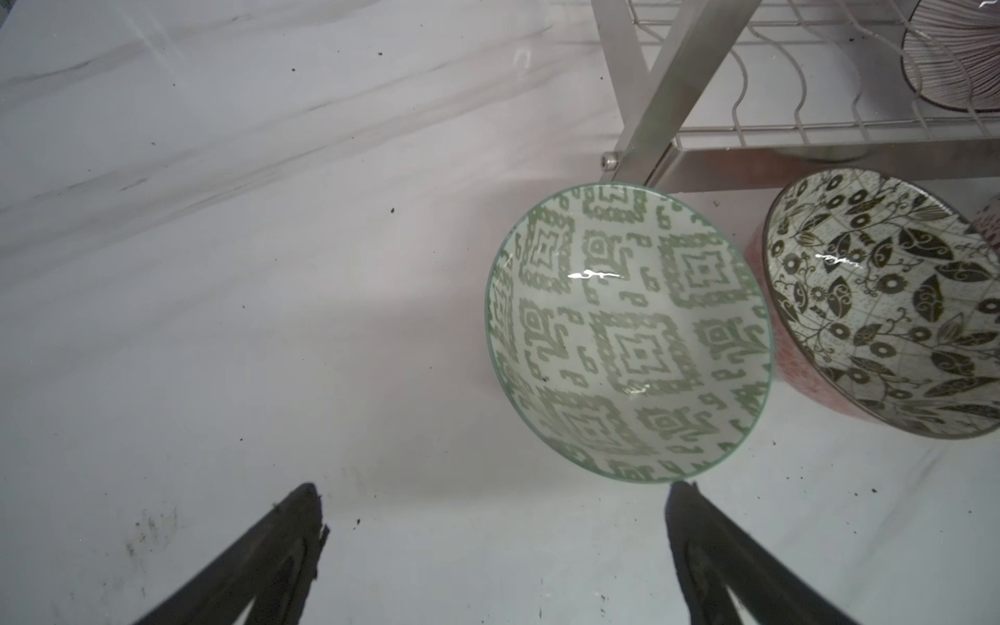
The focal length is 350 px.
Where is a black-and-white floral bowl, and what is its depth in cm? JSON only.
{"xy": [880, 270], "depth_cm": 19.3}
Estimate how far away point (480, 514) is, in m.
0.169
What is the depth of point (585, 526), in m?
0.170
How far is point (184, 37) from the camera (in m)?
0.253
